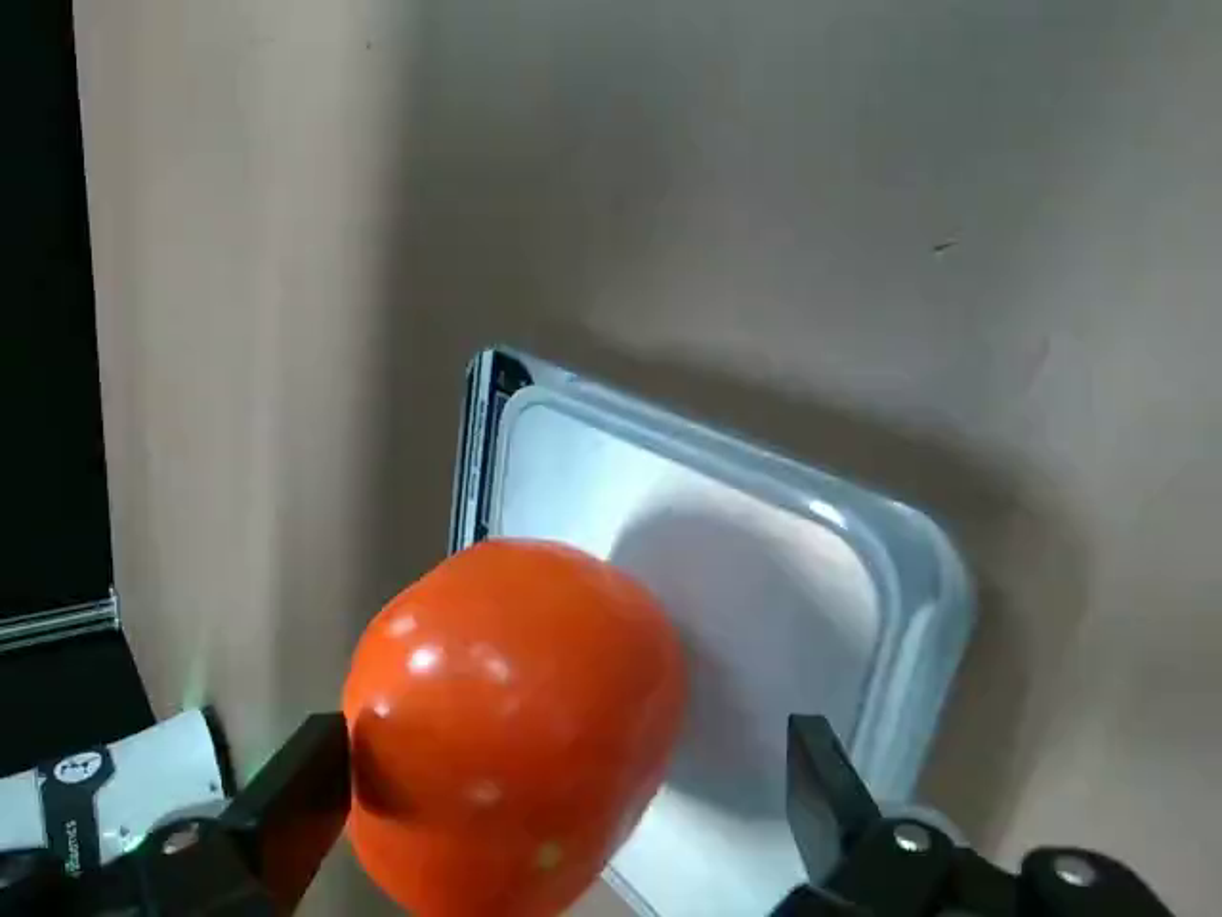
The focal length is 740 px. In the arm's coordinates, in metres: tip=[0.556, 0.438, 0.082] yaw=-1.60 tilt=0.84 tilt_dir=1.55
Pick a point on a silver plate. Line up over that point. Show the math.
Silver plate: at (736, 612)
Where the gripper would land: (572, 720)
Offset right in the picture ~ 0.006 m
Offset up in the picture ~ 0.014 m
Picture right, in the arm's axes = (cos(yaw), sin(yaw)) = (cos(-1.60), sin(-1.60)) = (-0.029, -1.000)
Picture up, in the arm's axes = (-sin(yaw), cos(yaw)) = (1.000, -0.029)
Move = offset right * picture right + offset up * picture up = 0.006 * (-0.029, -1.000) + 0.014 * (1.000, -0.029) = (0.014, -0.006) m
Goal = tip + move = (0.556, 0.438) + (0.014, -0.006) = (0.570, 0.432) m
Length of the move = sqrt(0.014**2 + (-0.006)**2) = 0.015 m
Lined up before the move (within 0.02 m)? 0.015 < 0.02, so yes
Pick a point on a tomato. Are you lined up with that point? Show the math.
Tomato: at (518, 725)
Where the gripper would land: (572, 720)
Offset right in the picture ~ 0.005 m (as if seen from straight overhead; perspective puts the point's pixel left of the landing spot)
Offset up in the picture ~ 0.007 m
Picture right, in the arm's axes = (cos(yaw), sin(yaw)) = (cos(-1.60), sin(-1.60)) = (-0.029, -1.000)
Picture up, in the arm's axes = (-sin(yaw), cos(yaw)) = (1.000, -0.029)
Move = offset right * picture right + offset up * picture up = 0.005 * (-0.029, -1.000) + 0.007 * (1.000, -0.029) = (0.007, -0.005) m
Goal = tip + move = (0.556, 0.438) + (0.007, -0.005) = (0.563, 0.433) m
Length of the move = sqrt(0.007**2 + (-0.005)**2) = 0.009 m
Lined up (within 0.02 m)? 0.009 < 0.02, so yes
